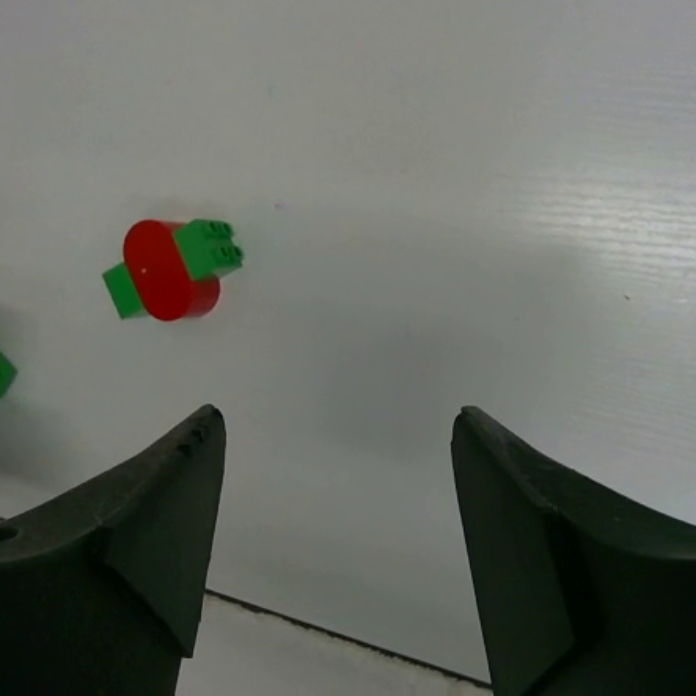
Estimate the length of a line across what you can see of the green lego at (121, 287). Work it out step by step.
True size ≈ 3.3 cm
Edges: (112, 267), (134, 316)
Size in the image = √((134 - 112)² + (316 - 267)²) = 54 px
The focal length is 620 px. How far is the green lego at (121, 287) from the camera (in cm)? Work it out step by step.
Depth = focal length × true size / size in the image = 620 × 3.3 / 54 = 37.9 cm
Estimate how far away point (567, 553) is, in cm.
7.4
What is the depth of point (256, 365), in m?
0.39
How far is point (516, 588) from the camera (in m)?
0.10
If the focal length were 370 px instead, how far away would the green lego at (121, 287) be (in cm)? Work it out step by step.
Depth = focal length × true size / size in the image = 370 × 3.3 / 54 = 22.6 cm
